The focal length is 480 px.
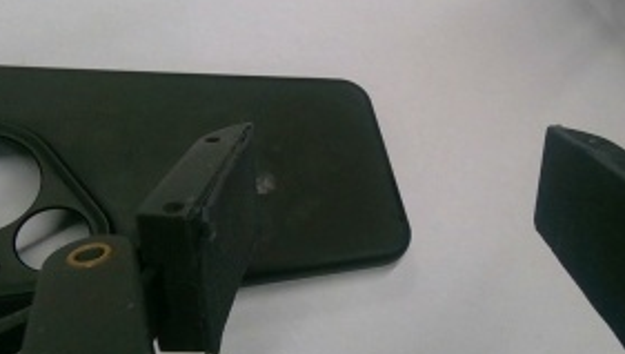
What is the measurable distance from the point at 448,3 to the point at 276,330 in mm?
202

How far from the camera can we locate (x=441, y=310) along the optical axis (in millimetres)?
179

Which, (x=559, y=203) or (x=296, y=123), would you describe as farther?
(x=296, y=123)

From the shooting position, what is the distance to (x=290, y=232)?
0.532 feet

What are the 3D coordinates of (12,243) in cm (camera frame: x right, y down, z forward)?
(-7.8, 1.7, 13.2)

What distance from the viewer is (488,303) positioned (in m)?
0.187

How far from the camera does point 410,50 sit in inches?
9.28

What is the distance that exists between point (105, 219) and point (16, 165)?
32 mm

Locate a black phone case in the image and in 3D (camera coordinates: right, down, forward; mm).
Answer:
(301, 119), at (-4, -22, 183)

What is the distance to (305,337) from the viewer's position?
0.520 ft

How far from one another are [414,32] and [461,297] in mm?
134

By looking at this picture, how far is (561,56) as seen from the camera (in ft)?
0.916

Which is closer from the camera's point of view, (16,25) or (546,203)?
(546,203)

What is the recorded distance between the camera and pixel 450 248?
0.630 ft

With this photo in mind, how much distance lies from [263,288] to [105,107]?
3.04 inches

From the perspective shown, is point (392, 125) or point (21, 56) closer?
point (21, 56)

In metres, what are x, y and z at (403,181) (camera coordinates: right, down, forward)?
(0.038, 0.002, 0.199)

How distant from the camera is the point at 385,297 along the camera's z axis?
0.174 metres
